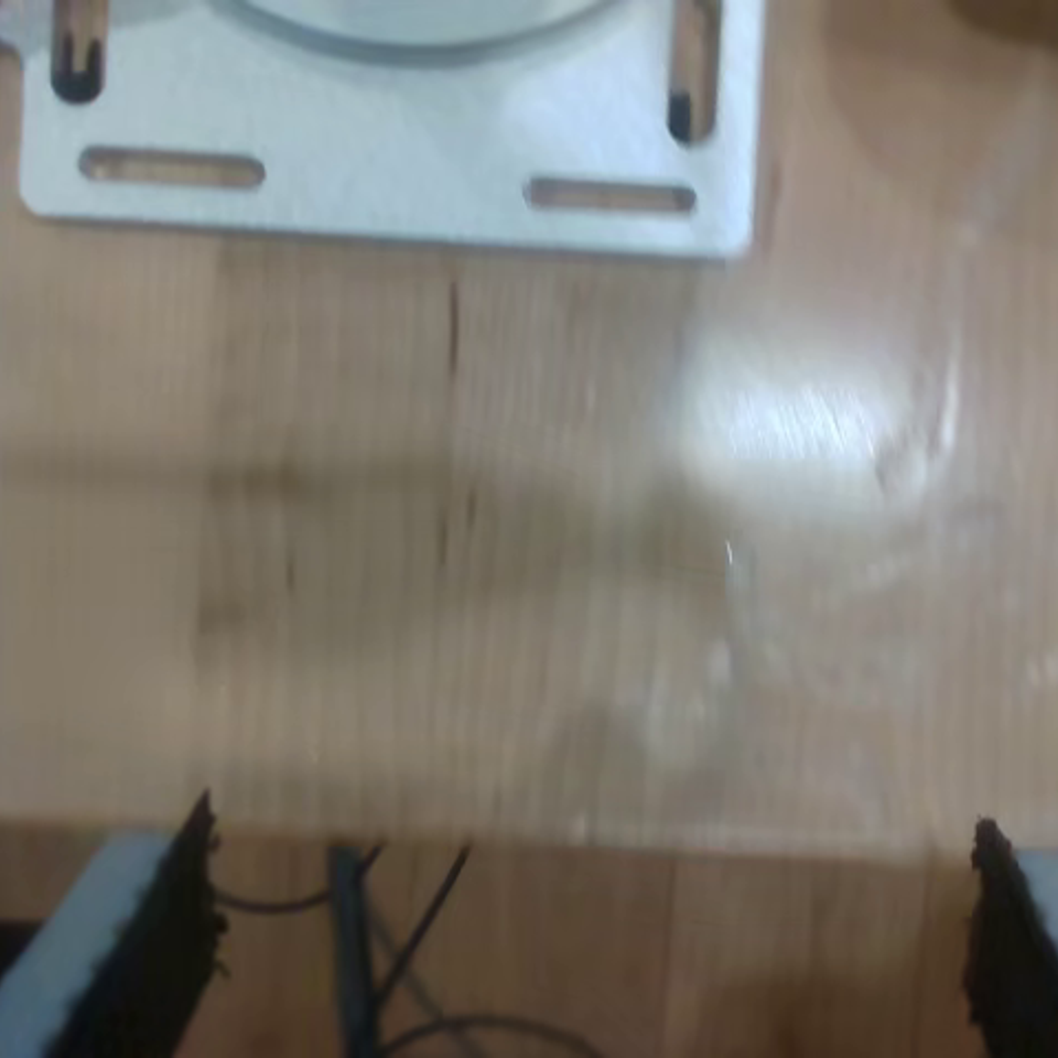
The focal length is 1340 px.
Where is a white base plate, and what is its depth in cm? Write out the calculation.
Position in the image: (389, 133)
Edges: (20, 130), (757, 130)
Span in the image = 757 - 20 = 737 px
Actual span: about 12.7 cm
Distance from the camera = focal length * actual span / span in the image = 1340 * 12.7 / 737 = 23.1 cm
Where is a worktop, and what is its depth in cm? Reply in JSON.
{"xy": [543, 554], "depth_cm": 24.8}
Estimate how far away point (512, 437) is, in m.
0.25
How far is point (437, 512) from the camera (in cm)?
24.5
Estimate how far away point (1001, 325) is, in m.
0.26
